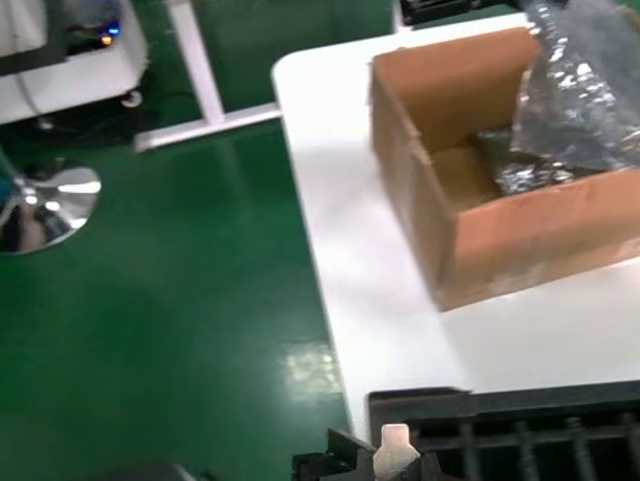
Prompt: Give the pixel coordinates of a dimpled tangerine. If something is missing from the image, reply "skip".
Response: skip

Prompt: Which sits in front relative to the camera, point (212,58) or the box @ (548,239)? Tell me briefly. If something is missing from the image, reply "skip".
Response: Looks like the box @ (548,239).

